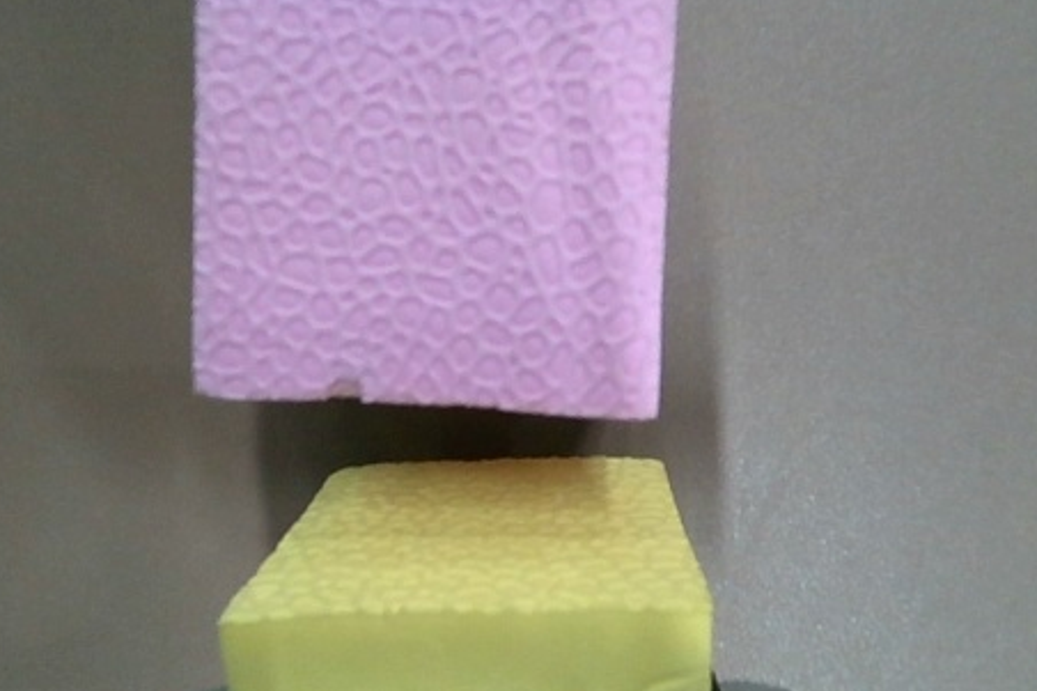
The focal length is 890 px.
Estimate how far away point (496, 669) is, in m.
0.113
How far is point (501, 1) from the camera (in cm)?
11.0
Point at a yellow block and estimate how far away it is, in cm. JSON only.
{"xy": [466, 653], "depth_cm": 11.3}
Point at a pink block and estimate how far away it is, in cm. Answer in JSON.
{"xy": [430, 152], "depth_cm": 11.1}
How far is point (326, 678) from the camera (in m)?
0.113
